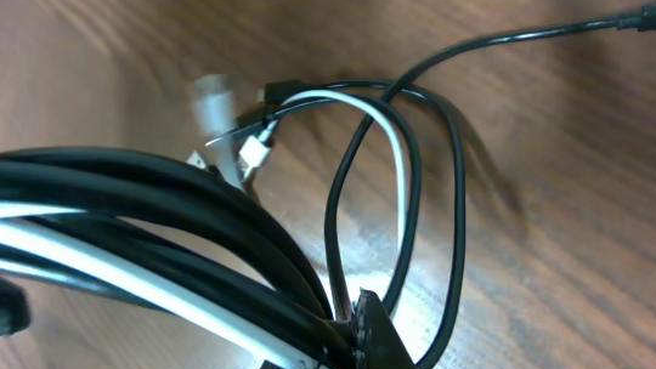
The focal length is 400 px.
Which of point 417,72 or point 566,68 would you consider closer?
point 566,68

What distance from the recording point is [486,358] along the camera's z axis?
174 millimetres

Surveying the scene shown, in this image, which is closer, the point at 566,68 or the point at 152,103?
the point at 566,68

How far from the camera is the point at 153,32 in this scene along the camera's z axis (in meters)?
0.27

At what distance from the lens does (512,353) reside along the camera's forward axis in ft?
0.56

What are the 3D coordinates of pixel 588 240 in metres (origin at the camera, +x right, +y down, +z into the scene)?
(0.107, 0.023, 0.160)

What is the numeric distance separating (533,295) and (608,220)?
43mm

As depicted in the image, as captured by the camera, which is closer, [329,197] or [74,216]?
[74,216]

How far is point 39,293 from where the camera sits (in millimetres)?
308

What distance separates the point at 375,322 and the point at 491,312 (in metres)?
0.12

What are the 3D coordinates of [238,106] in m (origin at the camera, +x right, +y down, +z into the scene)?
(-0.053, -0.046, 0.234)

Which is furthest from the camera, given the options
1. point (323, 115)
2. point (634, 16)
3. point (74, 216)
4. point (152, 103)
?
point (152, 103)

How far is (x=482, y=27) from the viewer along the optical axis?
0.592 ft

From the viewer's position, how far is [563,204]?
0.540 feet

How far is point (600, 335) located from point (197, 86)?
0.24 m

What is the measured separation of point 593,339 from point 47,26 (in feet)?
1.35

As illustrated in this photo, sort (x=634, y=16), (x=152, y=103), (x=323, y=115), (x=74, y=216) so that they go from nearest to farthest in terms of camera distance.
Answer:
(x=74, y=216) < (x=634, y=16) < (x=323, y=115) < (x=152, y=103)

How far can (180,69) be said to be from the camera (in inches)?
10.02

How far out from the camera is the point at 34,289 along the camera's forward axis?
311mm

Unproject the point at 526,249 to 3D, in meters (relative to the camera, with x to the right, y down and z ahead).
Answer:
(0.086, 0.028, 0.169)

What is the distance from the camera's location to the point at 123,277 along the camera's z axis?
0.06m

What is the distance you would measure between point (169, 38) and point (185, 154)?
0.259 feet

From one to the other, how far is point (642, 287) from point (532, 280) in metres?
0.04
